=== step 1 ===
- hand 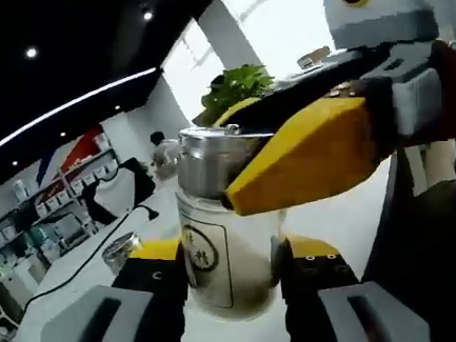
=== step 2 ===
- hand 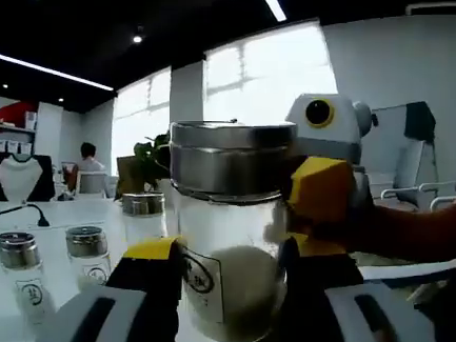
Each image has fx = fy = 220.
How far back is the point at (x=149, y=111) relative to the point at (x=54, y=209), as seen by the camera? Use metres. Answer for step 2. 2.84
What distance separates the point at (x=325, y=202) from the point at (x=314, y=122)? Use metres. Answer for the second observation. 0.12
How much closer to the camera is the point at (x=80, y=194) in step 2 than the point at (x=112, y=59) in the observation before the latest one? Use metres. 0.93
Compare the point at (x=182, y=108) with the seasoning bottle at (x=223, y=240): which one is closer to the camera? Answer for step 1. seasoning bottle at (x=223, y=240)
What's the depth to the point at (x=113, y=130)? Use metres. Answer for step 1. 4.83
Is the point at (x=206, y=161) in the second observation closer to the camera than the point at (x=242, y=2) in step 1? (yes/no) Yes
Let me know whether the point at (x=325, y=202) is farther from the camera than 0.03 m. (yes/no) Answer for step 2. Yes
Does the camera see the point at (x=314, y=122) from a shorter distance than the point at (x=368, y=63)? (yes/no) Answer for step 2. Yes
